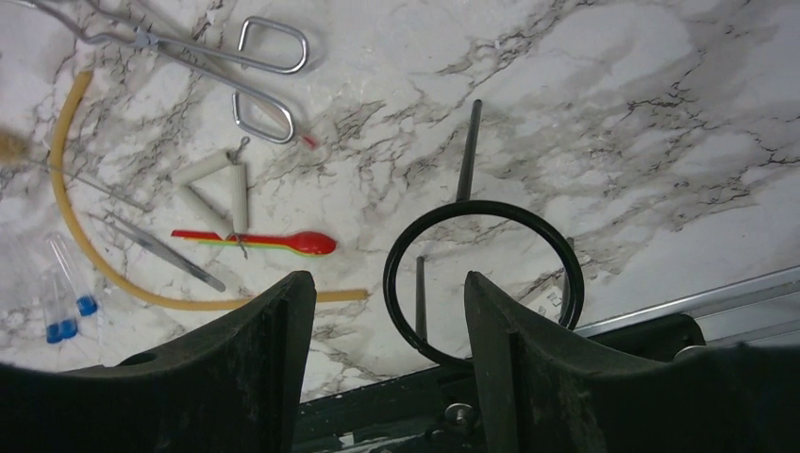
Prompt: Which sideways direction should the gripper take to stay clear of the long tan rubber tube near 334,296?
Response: Right

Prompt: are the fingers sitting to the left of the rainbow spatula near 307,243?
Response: No

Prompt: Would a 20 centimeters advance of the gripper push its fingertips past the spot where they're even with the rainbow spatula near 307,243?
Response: Yes

